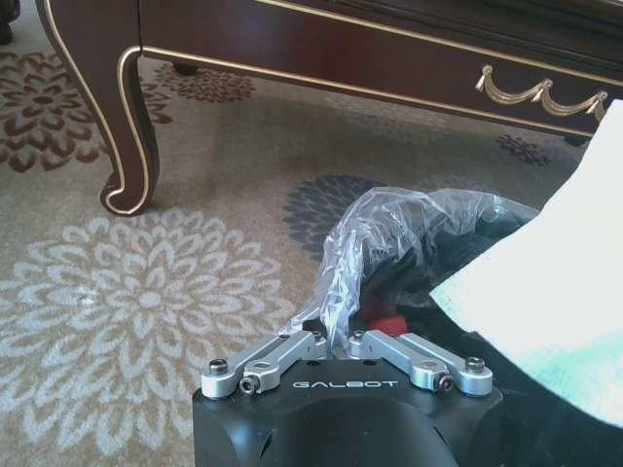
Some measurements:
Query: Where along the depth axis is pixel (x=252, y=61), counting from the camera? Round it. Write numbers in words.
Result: fifty-four centimetres
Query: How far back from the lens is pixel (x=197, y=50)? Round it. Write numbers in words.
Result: fifty-two centimetres
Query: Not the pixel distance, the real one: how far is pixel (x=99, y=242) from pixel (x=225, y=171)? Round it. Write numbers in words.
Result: thirty-two centimetres
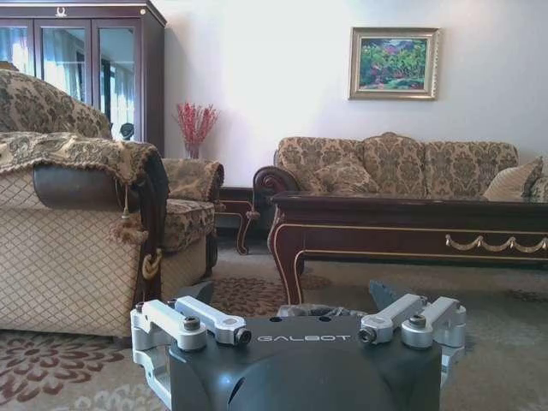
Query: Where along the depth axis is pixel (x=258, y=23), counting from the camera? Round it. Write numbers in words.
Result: three hundred ten centimetres
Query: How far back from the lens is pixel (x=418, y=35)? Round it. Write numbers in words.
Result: two hundred ninety-nine centimetres
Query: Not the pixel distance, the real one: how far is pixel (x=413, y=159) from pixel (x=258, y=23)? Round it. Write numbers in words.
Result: one hundred eighty-eight centimetres
